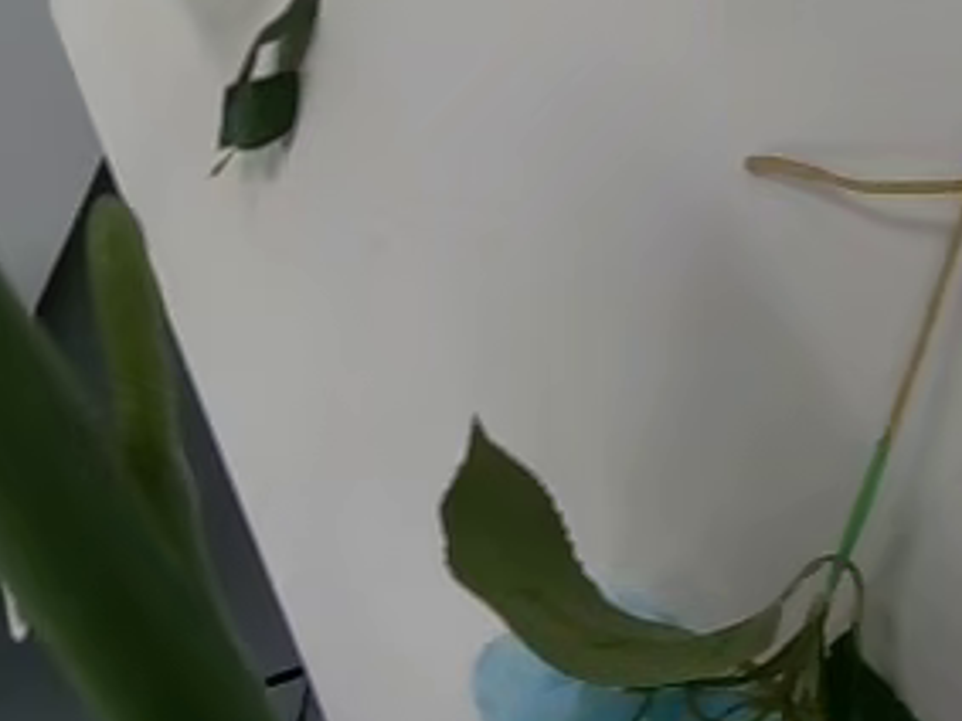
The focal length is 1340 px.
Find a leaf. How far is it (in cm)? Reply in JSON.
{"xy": [504, 539], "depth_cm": 35.5}
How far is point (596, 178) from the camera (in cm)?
48.9
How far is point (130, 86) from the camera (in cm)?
88.9
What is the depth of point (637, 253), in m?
0.46
